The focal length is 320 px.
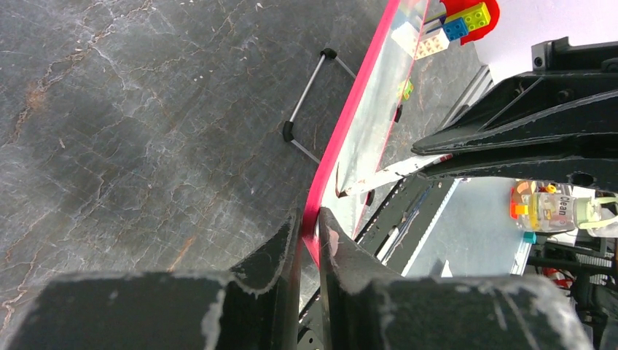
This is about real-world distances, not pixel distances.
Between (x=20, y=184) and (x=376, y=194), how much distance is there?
0.416 metres

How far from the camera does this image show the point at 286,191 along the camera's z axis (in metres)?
0.387

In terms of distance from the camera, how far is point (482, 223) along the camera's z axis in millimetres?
759

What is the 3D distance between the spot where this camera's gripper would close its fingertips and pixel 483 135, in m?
0.102

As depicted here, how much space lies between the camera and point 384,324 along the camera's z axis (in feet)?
0.102

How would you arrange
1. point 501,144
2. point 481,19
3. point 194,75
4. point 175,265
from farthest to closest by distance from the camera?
point 481,19 → point 194,75 → point 175,265 → point 501,144

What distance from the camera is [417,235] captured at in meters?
0.567

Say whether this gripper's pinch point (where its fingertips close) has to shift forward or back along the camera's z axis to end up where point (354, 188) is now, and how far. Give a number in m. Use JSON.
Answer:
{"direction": "forward", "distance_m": 0.054}

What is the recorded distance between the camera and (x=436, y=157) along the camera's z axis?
0.602 ft

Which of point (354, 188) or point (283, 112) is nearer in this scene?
point (354, 188)

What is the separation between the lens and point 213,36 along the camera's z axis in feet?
1.096

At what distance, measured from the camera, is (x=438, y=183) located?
0.628 m

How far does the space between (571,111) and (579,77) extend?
0.095 feet

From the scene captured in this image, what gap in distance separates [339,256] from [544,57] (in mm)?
184

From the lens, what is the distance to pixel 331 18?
17.80 inches

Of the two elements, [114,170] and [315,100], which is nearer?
[114,170]

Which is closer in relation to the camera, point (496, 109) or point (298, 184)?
point (496, 109)

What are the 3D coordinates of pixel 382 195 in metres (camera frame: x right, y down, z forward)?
(0.111, 0.031, 0.511)

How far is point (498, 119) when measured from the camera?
0.177 m

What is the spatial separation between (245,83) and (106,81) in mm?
136

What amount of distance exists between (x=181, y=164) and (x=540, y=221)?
1.011 meters

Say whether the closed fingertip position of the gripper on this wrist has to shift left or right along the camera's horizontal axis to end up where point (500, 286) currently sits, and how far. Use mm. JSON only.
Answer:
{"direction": "right", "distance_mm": 22}

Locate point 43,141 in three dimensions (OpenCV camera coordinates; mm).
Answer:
(-207, -26, 239)

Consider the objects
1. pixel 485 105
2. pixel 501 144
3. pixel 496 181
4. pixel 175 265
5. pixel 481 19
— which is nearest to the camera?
pixel 501 144

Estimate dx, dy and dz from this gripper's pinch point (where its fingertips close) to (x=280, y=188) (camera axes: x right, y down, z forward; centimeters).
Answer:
(-3.9, -0.4, 23.1)

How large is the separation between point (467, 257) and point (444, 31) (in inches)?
18.58

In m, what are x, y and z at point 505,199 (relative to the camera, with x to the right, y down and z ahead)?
(0.534, 0.065, 0.872)
